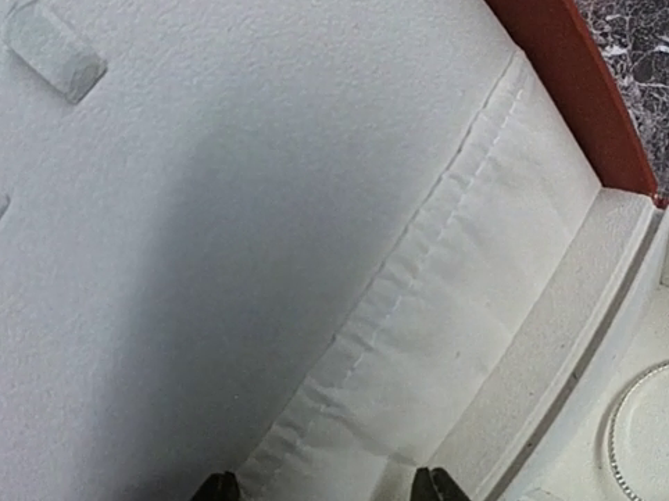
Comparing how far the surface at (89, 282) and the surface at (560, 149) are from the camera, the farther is the surface at (560, 149).
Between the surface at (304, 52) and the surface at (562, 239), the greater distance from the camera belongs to the surface at (562, 239).
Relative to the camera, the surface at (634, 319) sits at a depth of 13.3 centimeters.
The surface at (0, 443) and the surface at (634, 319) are 17.2 centimeters apart.
